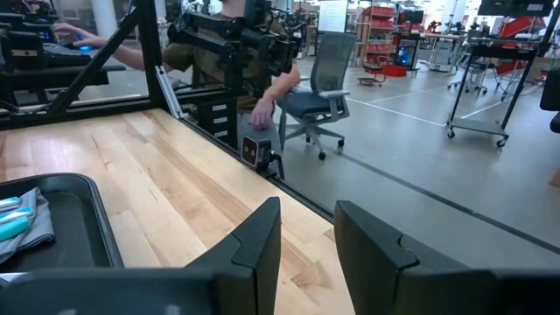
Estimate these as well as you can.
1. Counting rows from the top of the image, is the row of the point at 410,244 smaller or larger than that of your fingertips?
Larger
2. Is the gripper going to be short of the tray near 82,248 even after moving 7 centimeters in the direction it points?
Yes
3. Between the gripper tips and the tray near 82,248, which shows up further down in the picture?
The tray near 82,248
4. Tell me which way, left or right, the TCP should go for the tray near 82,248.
Left
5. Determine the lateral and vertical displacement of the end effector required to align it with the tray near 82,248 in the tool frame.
Left by 22.6 centimeters and down by 13.7 centimeters
